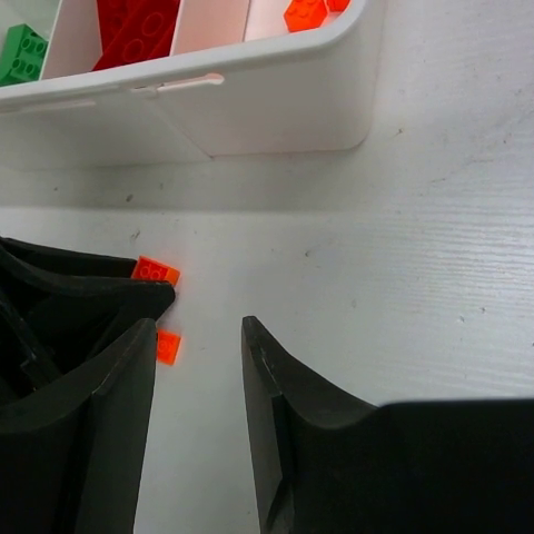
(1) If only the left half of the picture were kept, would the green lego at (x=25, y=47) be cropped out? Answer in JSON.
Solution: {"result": "no"}
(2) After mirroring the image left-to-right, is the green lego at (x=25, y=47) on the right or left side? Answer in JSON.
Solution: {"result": "right"}
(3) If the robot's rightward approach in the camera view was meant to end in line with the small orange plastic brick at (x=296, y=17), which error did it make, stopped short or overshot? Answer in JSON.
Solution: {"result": "stopped short"}
